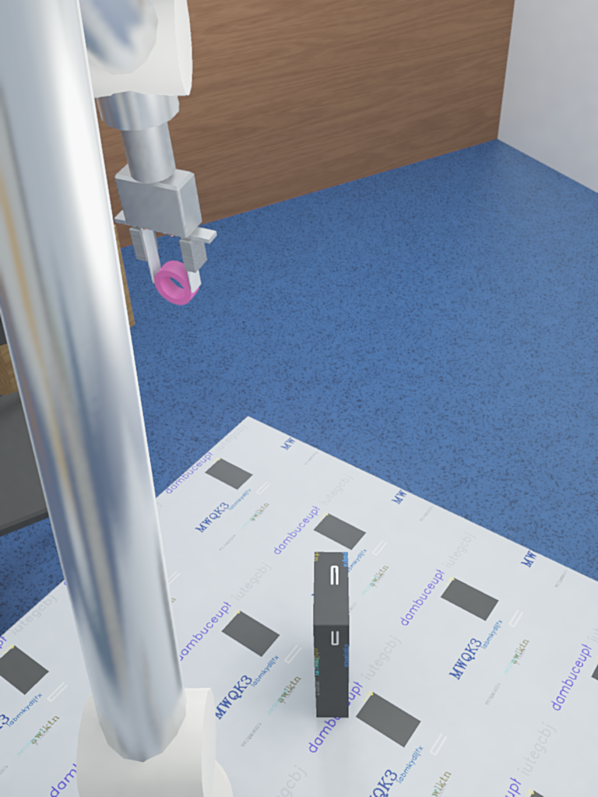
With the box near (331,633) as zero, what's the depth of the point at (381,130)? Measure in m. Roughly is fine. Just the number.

2.90

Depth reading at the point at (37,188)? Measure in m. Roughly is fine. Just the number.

0.46

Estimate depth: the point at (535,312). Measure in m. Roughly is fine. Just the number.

3.00

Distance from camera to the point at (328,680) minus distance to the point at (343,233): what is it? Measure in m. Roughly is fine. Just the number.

-2.56

